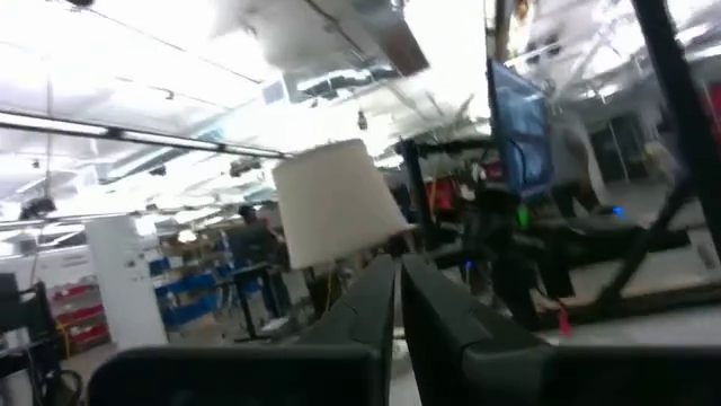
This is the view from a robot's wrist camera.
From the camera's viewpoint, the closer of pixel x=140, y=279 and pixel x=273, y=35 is pixel x=273, y=35.
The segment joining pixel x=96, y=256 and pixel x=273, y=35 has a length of 3.72m.
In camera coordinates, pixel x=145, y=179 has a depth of 5.10m.
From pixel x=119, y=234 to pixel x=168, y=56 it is 2.85m.
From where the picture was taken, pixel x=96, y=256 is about 4.77m away.
